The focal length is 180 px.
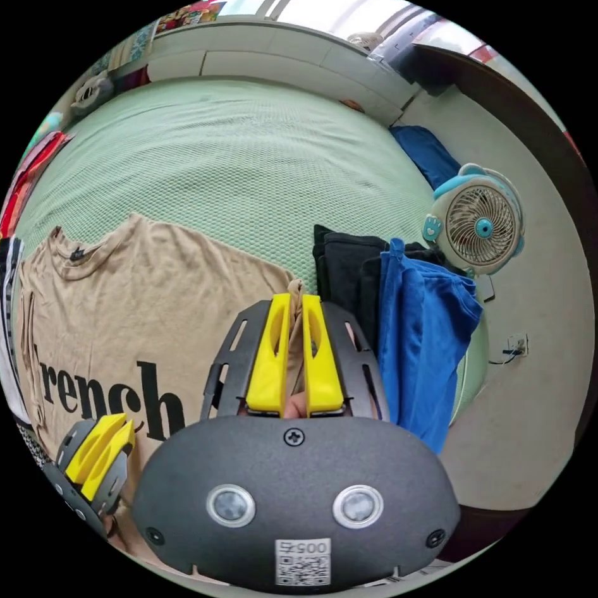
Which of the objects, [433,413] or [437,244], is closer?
[433,413]

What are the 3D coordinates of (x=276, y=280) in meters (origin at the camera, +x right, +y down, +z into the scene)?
(-0.026, -0.021, 0.200)

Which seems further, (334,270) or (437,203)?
(437,203)

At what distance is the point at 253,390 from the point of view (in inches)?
2.45

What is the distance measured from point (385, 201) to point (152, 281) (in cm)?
44.5

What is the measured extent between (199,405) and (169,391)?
1.39 inches

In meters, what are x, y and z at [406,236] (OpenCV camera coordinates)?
(0.227, -0.133, 0.324)

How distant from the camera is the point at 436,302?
181 mm

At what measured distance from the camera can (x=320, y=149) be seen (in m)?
0.322

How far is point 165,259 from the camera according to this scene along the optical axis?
0.544ft

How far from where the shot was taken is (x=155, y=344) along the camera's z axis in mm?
143

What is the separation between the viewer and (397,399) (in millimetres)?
131

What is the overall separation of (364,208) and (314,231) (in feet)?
0.461

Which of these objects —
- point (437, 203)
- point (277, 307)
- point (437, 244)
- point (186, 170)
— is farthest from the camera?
point (437, 244)

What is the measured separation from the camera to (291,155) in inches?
10.86

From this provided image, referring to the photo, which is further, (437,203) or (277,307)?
(437,203)

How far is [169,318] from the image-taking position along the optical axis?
154mm

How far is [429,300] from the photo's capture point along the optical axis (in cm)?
17.6

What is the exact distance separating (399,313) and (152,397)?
25.7 cm

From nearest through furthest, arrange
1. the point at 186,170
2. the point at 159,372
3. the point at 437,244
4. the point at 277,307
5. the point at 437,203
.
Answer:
the point at 277,307
the point at 159,372
the point at 186,170
the point at 437,203
the point at 437,244

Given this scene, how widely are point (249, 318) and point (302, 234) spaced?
169 mm

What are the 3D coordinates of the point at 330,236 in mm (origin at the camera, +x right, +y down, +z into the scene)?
(33, -67, 179)

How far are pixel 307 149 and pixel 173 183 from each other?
0.908 ft
